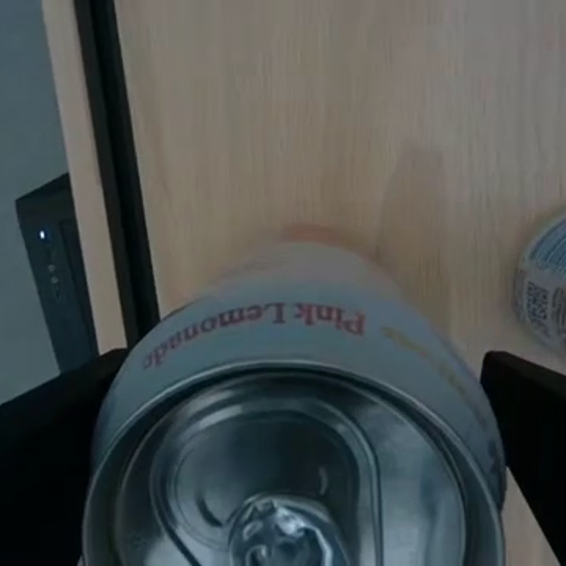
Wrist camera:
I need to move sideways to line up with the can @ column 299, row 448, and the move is 6 mm to the left.
